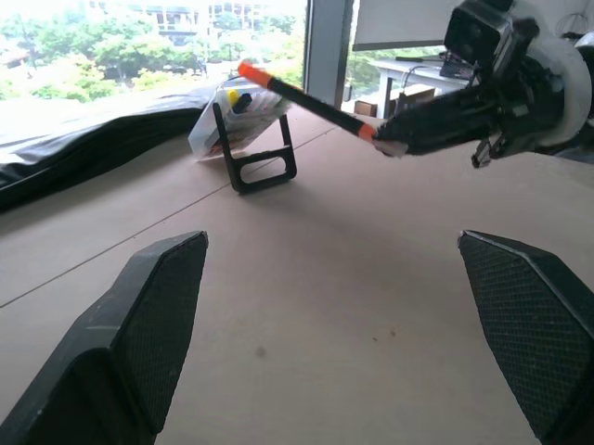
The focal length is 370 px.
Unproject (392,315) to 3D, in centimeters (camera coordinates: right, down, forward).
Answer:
(6.2, 6.0, 24.1)

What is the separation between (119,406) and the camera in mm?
61

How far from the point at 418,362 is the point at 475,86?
0.177 metres

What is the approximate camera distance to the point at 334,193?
393 millimetres

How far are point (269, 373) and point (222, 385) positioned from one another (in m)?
0.026

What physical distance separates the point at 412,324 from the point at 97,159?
343 mm

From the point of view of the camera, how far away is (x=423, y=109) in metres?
0.242

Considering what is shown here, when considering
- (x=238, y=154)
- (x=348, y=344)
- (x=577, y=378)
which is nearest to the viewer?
(x=577, y=378)

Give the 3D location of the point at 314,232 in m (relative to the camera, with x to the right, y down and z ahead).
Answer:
(0.015, 0.007, 0.326)

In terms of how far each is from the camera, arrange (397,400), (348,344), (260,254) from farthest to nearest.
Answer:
(260,254), (348,344), (397,400)

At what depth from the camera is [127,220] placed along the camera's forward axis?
325 mm

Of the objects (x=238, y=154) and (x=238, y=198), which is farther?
(x=238, y=154)

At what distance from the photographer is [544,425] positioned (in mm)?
65

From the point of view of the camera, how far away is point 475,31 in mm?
227

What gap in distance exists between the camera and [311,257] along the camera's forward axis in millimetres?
293

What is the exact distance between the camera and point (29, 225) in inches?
12.06

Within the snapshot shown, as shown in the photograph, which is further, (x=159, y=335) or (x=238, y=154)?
(x=238, y=154)

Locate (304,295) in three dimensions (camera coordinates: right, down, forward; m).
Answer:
(0.005, 0.049, 0.254)

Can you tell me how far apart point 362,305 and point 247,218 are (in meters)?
0.144

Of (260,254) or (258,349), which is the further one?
(260,254)

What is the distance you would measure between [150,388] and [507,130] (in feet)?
0.832

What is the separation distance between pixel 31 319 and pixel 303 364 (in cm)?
16.9

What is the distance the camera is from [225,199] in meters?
0.370
